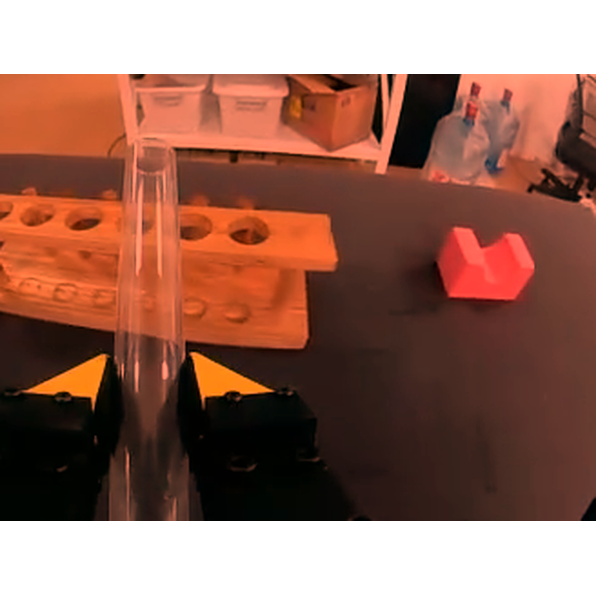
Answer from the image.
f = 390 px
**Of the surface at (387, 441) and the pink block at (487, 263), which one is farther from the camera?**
pink block at (487, 263)

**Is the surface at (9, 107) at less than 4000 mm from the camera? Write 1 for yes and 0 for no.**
1

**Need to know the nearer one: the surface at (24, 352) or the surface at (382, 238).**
surface at (24, 352)

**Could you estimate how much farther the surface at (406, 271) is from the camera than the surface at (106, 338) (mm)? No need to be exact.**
89

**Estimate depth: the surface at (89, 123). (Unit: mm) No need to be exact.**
1782

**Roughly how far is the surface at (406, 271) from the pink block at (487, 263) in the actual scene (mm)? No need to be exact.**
76

